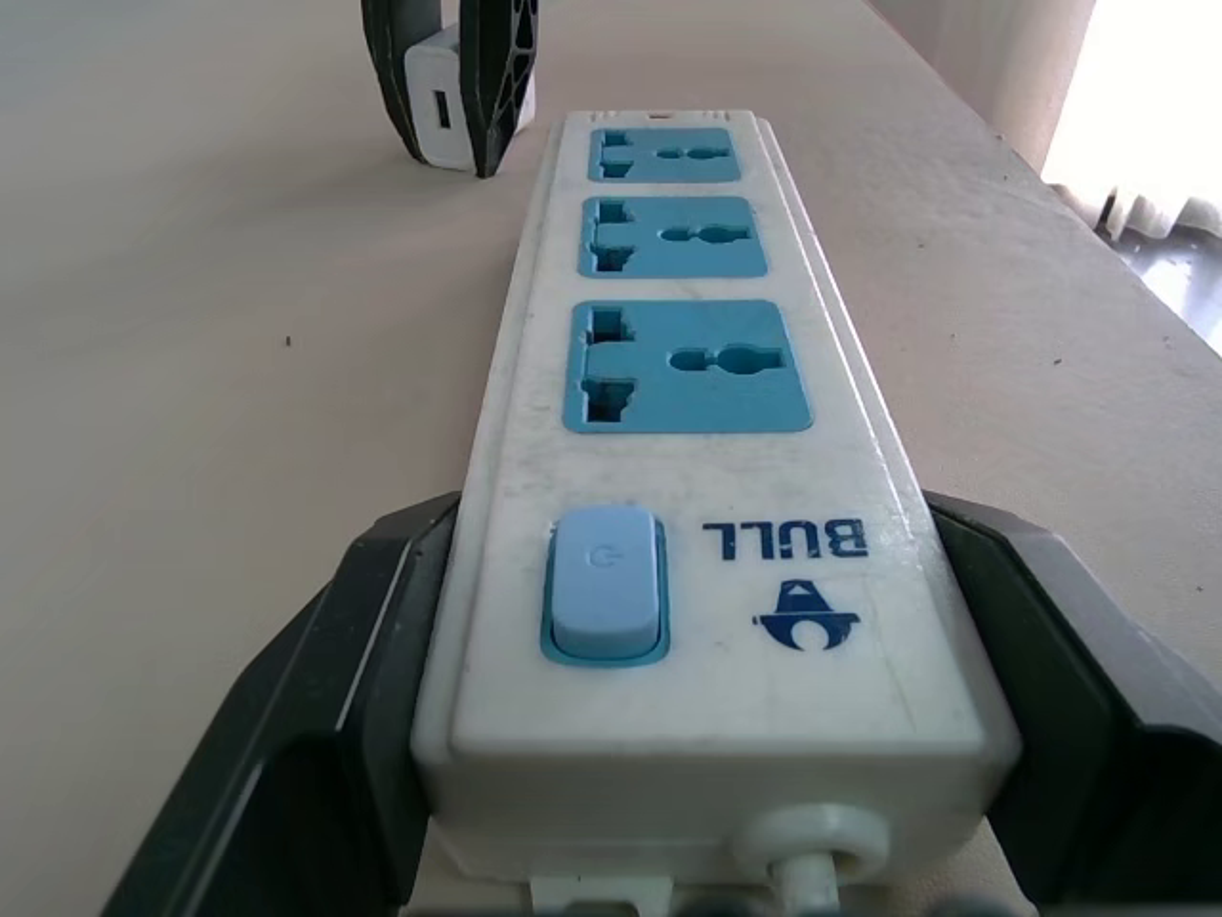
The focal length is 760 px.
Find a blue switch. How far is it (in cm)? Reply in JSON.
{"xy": [602, 579], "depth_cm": 7.5}
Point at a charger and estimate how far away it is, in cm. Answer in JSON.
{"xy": [440, 121], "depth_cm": 23.8}
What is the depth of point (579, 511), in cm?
8.1
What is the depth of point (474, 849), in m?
0.077
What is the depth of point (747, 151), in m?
0.168
